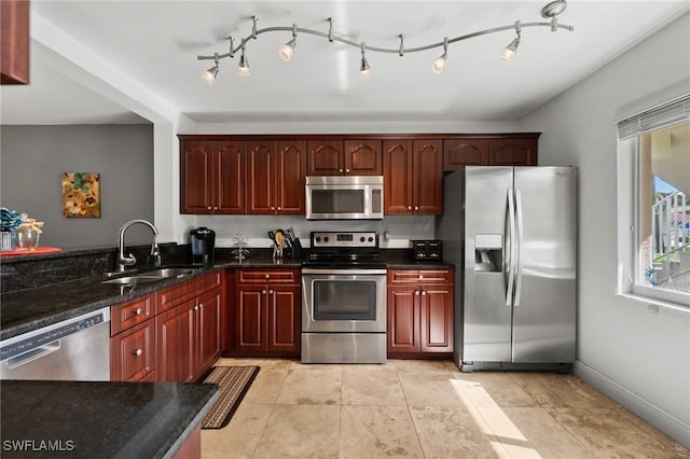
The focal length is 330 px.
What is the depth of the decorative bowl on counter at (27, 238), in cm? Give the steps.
Endpoints: (15, 232), (42, 232)
Actual size ≈ 15.9 cm
Size in pixels = 42 - 15 = 27 px
Distance = focal length * actual size / size in pixels = 330 * 15.9 / 27 = 194.3 cm
